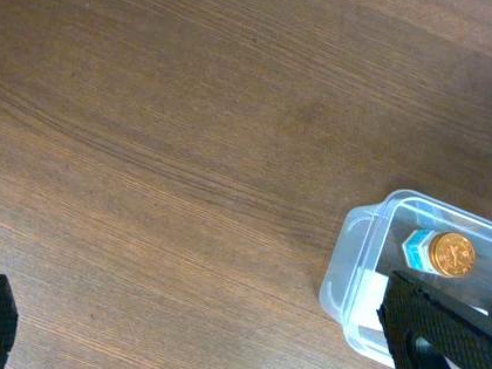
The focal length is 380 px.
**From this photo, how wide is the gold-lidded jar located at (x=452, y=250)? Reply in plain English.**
It measures about 42 millimeters.

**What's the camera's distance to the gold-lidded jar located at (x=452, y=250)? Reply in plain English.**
339 millimeters or so.

